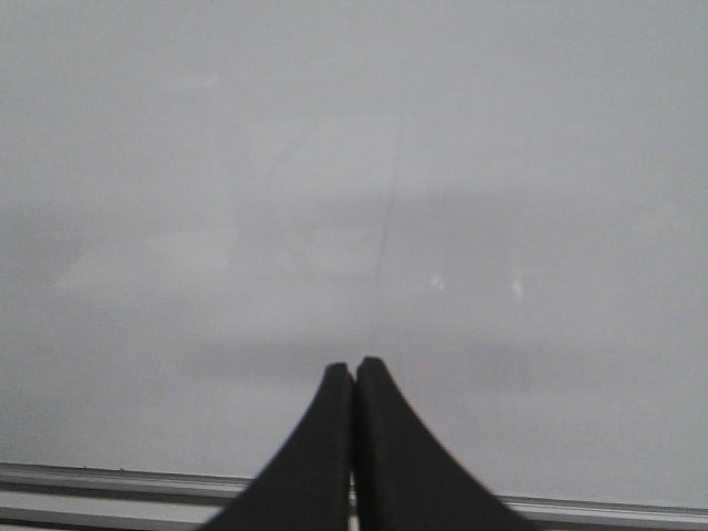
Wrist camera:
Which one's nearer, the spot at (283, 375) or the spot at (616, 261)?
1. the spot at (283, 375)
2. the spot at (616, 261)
2. the spot at (616, 261)
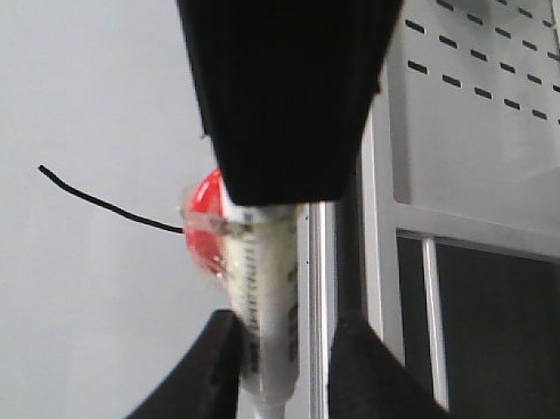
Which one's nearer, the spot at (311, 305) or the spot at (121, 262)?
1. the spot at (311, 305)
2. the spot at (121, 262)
2. the spot at (121, 262)
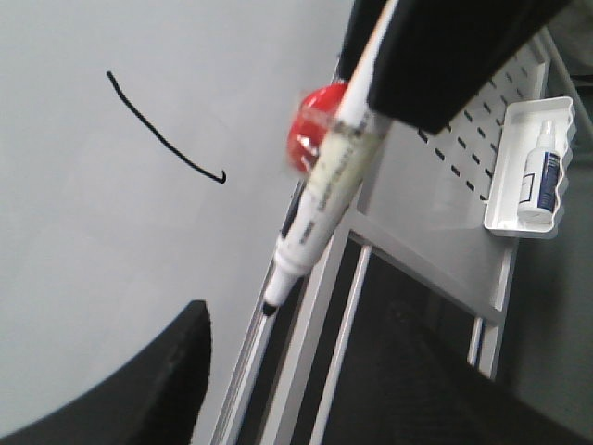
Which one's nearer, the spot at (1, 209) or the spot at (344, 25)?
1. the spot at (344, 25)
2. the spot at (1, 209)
2. the spot at (1, 209)
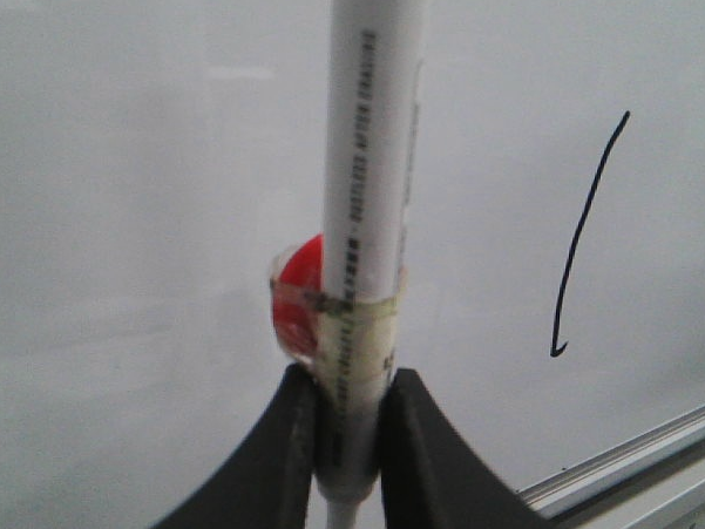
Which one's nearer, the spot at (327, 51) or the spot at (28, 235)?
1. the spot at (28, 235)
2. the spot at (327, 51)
1. the spot at (28, 235)
